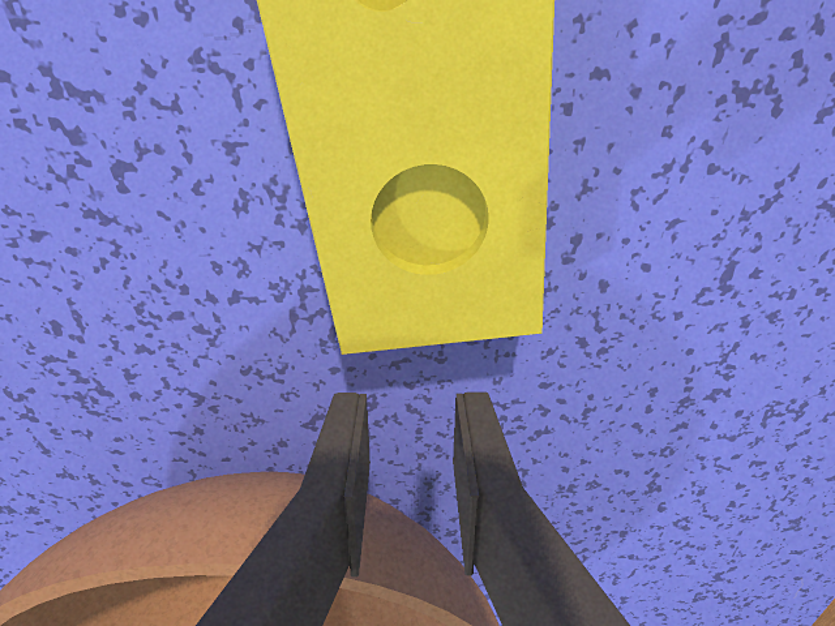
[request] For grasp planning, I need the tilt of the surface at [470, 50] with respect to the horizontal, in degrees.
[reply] Around 0°
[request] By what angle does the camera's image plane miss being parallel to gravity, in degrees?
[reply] Around 57°
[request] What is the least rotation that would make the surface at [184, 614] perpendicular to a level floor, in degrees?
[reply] Around 48°
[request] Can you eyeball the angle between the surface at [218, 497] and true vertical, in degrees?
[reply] Around 27°
